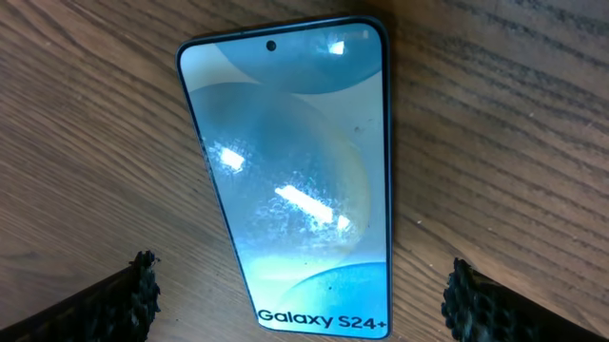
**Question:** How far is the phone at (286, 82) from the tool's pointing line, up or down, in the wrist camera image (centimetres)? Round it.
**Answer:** 5 centimeters up in the tool frame.

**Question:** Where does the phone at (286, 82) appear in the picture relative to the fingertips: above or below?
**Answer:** The phone at (286, 82) appears above the fingertips in the picture.

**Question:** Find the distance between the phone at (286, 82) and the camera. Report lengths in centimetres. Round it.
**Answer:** That's 11 centimeters.

